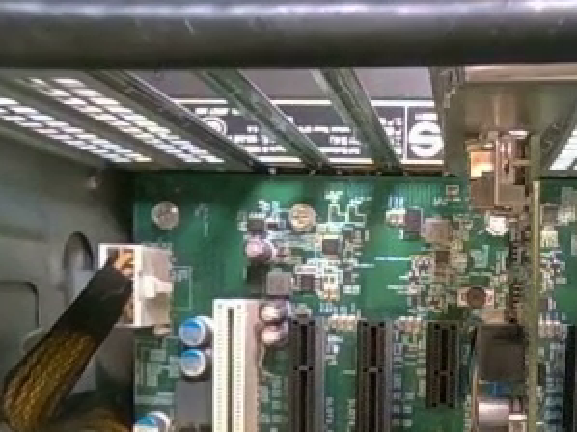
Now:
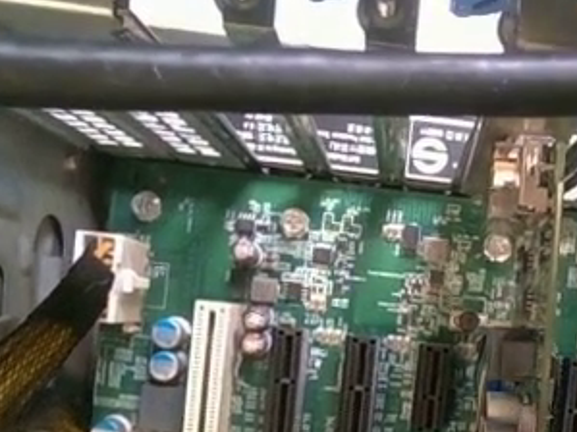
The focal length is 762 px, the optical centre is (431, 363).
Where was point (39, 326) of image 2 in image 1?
[61, 336]
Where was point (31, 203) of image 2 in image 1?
[57, 224]
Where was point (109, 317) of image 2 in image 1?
[135, 321]
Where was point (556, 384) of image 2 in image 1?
[566, 350]
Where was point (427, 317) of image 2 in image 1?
[436, 296]
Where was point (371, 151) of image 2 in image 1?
[357, 143]
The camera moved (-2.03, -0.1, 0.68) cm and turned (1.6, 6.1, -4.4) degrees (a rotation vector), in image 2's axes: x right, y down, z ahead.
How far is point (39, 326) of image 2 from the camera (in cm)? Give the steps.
In image 1: (61, 336)
Lens distortion: small
With the camera's turn undone = (61, 336) rotated by (-1.6, -6.1, 4.4) degrees = (-42, 323)
Shift in x = -42 − 39 = -81 px
Pixels from centre = -42 − 431 = -473 px
Depth = (focal length × move right − pixels from centre × move ahead) ÷ shift = (762 × (-2.03) − (-473) × 0.68) ÷ (-81) = (-1546.86 − (-321.64)) ÷ (-81) = -1225.22 ÷ (-81) = 15.1 cm
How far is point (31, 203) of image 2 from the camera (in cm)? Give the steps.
In image 1: (57, 224)
Lens distortion: small
With the camera's turn undone = (57, 224) rotated by (-1.6, -6.1, 4.4) degrees = (-35, 205)
Shift in x = -35 − 31 = -66 px
Pixels from centre = -35 − 431 = -466 px
Depth = (focal length × move right − pixels from centre × move ahead) ÷ shift = (762 × (-2.03) − (-466) × 0.68) ÷ (-66) = (-1546.86 − (-316.88)) ÷ (-66) = -1229.98 ÷ (-66) = 18.6 cm
